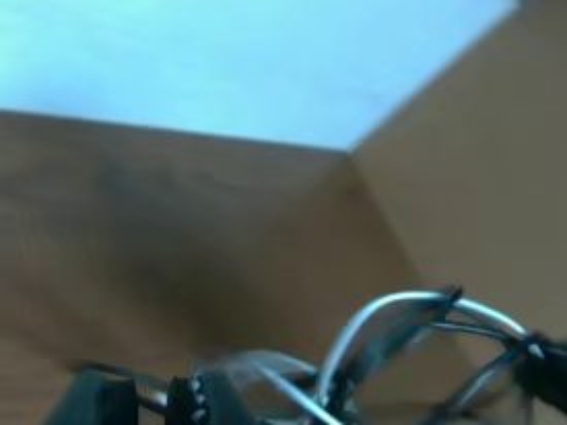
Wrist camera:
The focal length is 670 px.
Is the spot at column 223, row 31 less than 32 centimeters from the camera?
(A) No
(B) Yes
A

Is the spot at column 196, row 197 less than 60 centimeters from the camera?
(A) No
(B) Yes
A

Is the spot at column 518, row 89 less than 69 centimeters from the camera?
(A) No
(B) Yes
A

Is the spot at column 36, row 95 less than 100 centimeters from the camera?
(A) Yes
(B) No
A

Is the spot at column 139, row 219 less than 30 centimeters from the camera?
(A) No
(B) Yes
A

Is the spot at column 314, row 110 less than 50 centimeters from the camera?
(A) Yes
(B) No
B

